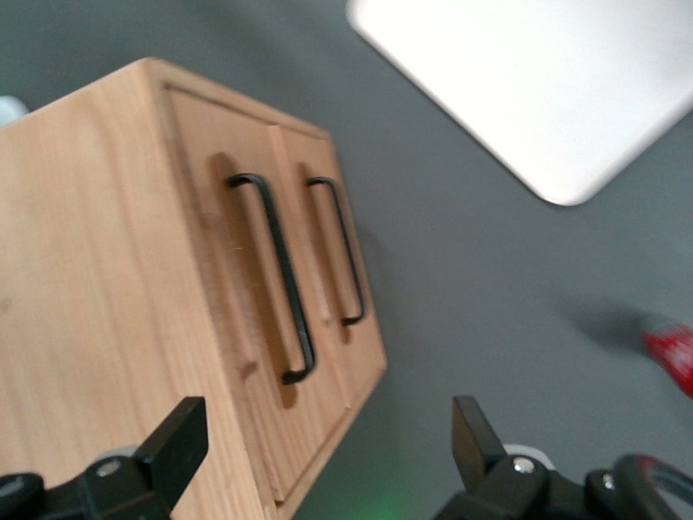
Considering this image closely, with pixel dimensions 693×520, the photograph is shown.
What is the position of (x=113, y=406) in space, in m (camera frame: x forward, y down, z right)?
(0.310, 0.110, -0.178)

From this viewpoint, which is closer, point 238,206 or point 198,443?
point 198,443

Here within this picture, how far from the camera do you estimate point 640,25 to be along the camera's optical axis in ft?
1.49

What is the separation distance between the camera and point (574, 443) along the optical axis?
1.761 ft

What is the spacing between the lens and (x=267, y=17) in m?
0.59

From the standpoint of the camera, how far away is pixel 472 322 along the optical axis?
0.56m

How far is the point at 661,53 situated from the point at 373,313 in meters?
0.45

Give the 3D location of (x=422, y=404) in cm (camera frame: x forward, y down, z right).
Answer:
(59.5, 20.6, 10.2)

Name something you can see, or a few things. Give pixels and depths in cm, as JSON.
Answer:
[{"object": "handle", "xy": [286, 271], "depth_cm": 31.9}]

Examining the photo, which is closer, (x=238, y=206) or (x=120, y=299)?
(x=120, y=299)

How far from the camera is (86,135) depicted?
0.28m

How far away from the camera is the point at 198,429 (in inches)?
5.39

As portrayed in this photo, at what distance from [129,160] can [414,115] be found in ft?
1.22

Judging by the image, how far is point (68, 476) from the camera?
13.28 inches

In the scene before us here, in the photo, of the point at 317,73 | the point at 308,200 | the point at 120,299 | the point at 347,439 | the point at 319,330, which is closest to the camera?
the point at 120,299

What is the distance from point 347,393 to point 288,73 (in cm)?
44.0

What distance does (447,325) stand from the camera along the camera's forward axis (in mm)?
568

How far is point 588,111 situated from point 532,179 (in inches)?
3.77
